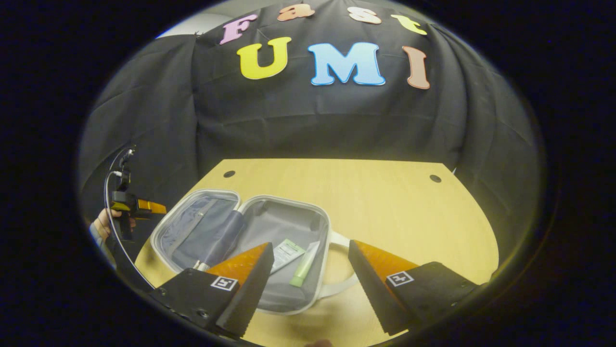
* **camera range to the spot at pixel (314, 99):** 65.3 centimeters.
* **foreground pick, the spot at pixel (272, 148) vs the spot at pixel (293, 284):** The spot at pixel (293, 284).
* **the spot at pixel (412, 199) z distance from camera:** 40.4 centimeters.
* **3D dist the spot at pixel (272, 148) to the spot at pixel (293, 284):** 75.1 centimeters.
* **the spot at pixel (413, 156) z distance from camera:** 71.2 centimeters.
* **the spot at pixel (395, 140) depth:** 68.7 centimeters.
